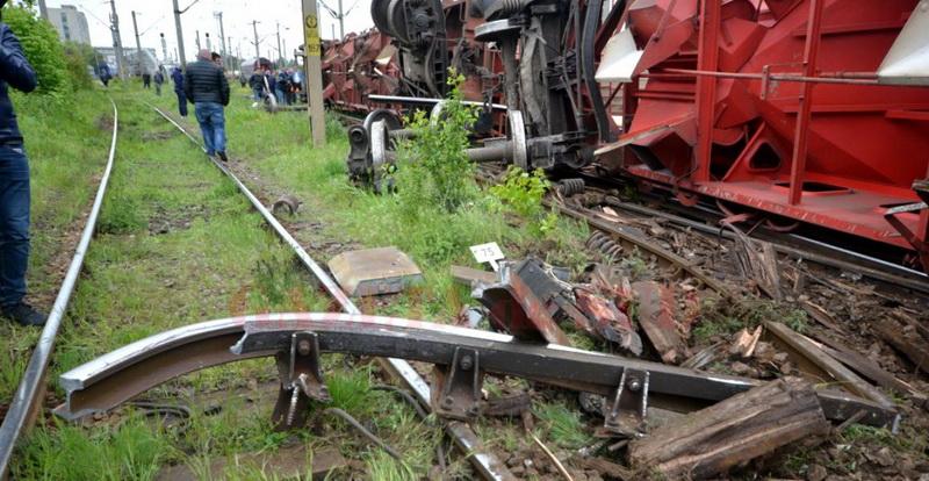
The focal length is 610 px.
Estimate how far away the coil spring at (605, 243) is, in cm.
524.6
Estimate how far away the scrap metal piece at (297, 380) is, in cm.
232.0
